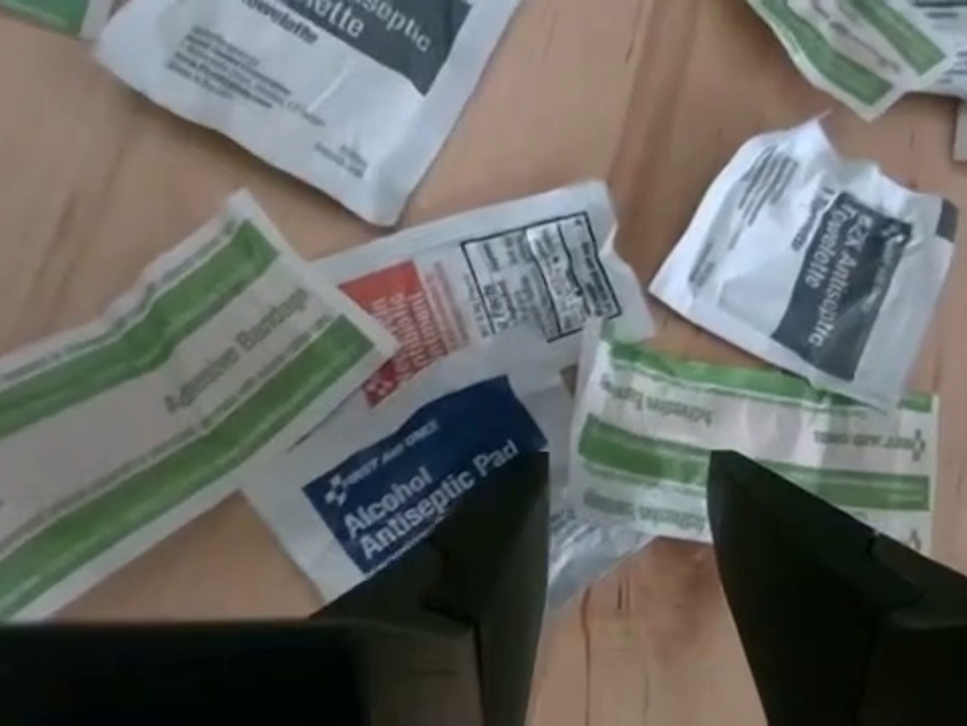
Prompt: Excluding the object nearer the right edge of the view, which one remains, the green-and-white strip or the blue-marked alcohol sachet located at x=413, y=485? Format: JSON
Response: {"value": "the blue-marked alcohol sachet"}

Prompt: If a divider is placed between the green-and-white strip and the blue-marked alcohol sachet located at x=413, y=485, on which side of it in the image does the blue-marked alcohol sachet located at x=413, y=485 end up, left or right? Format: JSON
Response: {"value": "left"}

